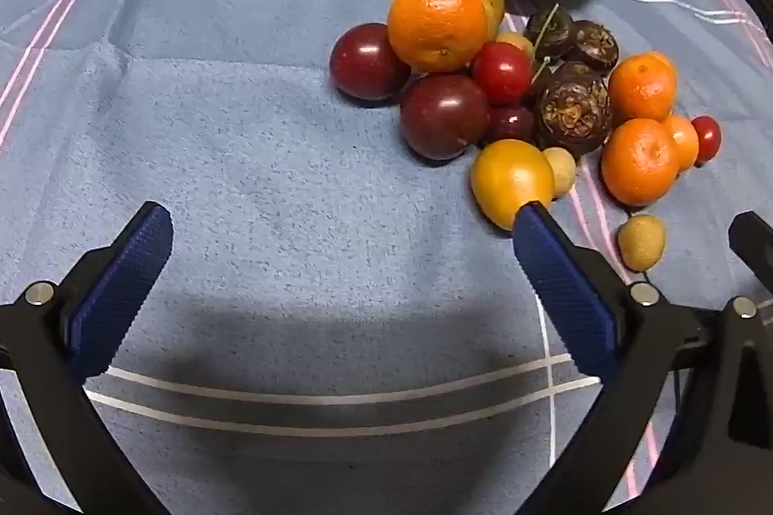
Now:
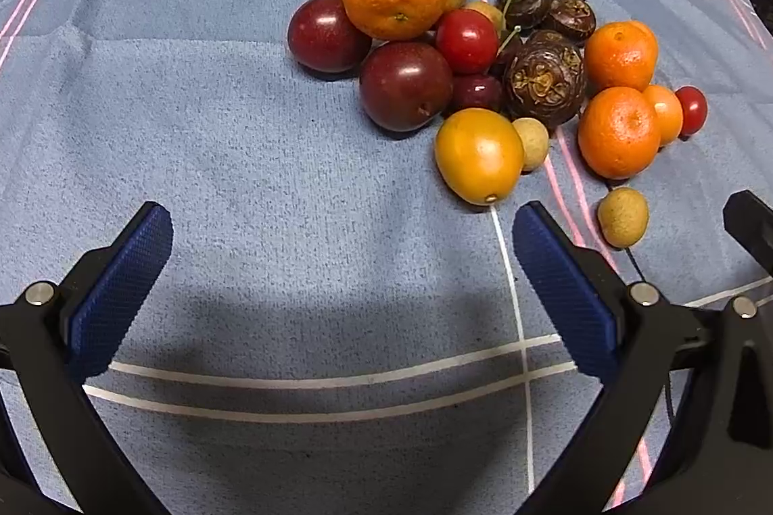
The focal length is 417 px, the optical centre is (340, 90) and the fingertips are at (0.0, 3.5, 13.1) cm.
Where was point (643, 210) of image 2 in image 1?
[660, 235]
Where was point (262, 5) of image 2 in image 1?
[300, 28]
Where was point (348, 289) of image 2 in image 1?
[389, 309]
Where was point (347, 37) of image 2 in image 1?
[388, 66]
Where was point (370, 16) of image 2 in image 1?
[415, 49]
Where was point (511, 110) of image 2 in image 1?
[541, 140]
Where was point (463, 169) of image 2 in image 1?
[499, 197]
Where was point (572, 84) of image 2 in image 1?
[599, 116]
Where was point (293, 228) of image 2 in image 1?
[336, 251]
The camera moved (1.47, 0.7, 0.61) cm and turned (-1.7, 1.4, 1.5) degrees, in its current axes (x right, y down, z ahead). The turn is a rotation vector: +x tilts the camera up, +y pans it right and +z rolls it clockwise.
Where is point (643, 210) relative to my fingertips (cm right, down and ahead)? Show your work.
Match in image 1: (660, 235)
Lens distortion: too large to triangulate
Depth by eye ≈ 14.5 cm
Right of the camera ≈ 13.6 cm
Down from the camera ≈ 5.4 cm
From the fingertips = (right, down, depth) - fingertips = (13.6, 5.4, 14.5) - (0.0, 3.5, 13.1) = (13.6, 1.9, 1.4) cm
Between the fingers? no
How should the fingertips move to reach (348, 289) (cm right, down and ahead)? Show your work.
Match in image 1: (389, 309)
Lens distortion: too large to triangulate
Depth by eye ≈ 14.2 cm
Right of the camera ≈ 0.3 cm
Down from the camera ≈ 7.4 cm
From the fingertips = (right, down, depth) - fingertips = (0.3, 7.4, 14.2) - (0.0, 3.5, 13.1) = (0.3, 3.9, 1.1) cm
Between the fingers? no
